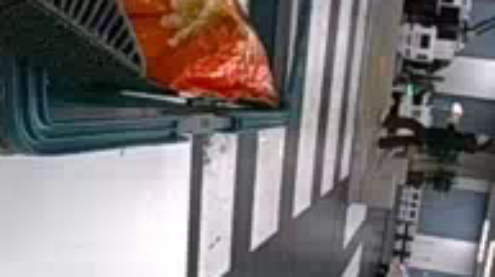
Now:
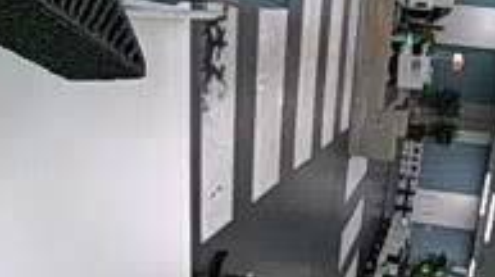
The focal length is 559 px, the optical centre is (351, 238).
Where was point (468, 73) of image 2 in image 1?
[466, 122]
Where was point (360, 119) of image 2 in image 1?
[360, 167]
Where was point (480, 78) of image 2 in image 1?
[479, 126]
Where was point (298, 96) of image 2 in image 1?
[299, 146]
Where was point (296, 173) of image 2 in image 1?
[295, 221]
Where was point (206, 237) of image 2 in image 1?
out of view
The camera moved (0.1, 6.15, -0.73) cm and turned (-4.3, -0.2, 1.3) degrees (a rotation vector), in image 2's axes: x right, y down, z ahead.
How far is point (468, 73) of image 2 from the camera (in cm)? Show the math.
Match in image 1: (466, 122)
Lens distortion: small
Corrected for the turn = (466, 122) rotated by (4.3, 0.2, -1.3) degrees = (467, 75)
Shift in y = 75 − 73 = 2 px, too small to triangulate
Depth ≈ 1476.2 cm
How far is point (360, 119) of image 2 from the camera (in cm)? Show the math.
Match in image 1: (360, 167)
Lens distortion: small
Corrected for the turn = (360, 167) rotated by (4.3, 0.2, -1.3) degrees = (360, 124)
Shift in y = 124 − 119 = 5 px, too small to triangulate
Depth ≈ 682.7 cm
